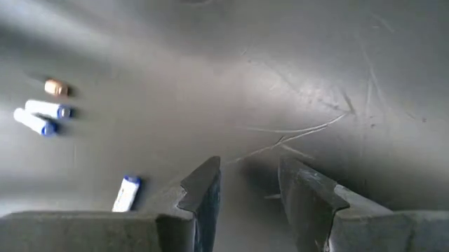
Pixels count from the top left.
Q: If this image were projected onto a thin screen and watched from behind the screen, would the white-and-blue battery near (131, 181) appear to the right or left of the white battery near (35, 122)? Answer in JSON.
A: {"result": "left"}
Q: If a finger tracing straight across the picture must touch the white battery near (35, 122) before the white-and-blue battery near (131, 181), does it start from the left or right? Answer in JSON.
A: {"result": "left"}
